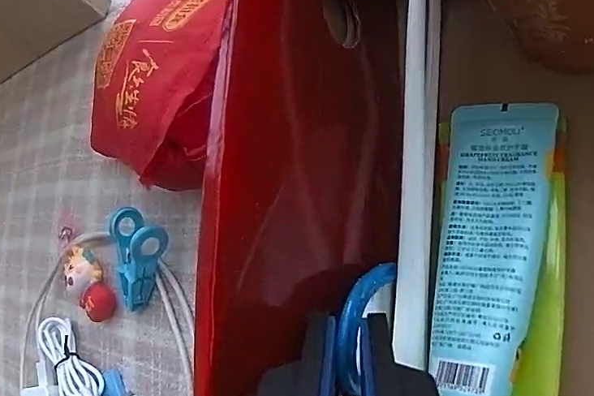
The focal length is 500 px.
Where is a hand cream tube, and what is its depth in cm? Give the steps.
Location: (499, 151)
Opposite edges: (438, 256), (539, 266)
Span in the image = sqrt((539 - 438)^2 + (266 - 256)^2) = 101 px
Real span ≈ 3.0 cm
Distance from the camera = focal length * real span / span in the image = 500 * 3.0 / 101 = 14.9 cm
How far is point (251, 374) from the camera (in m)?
0.109
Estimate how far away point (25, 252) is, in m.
0.326
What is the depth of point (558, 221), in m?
0.143
